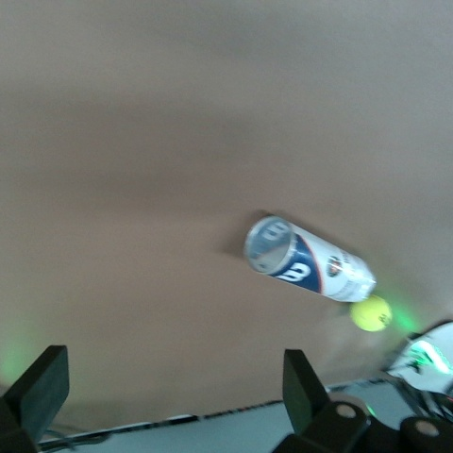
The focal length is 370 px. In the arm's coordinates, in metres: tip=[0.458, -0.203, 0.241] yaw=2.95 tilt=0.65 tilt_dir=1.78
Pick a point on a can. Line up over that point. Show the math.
Can: at (309, 261)
Spot straight below the gripper: (112, 139)
Gap right in the image ≈ 0.210 m
Gap up in the image ≈ -0.169 m
Image right, in the arm's axes = (cos(yaw), sin(yaw)) = (cos(2.95), sin(2.95)) = (-0.982, 0.190)
Image up, in the arm's axes = (-sin(yaw), cos(yaw)) = (-0.190, -0.982)
Move = gap right · image right + gap up · image up = 0.210 · (-0.982, 0.190) + (-0.169) · (-0.190, -0.982) = (-0.174, 0.206) m
Goal = tip + move = (0.458, -0.203) + (-0.174, 0.206) = (0.284, 0.003) m
Length of the move = √((-0.174)² + 0.206²) = 0.270 m
Lined up already (within 0.02 m)? 0.270 ≥ 0.02, so no
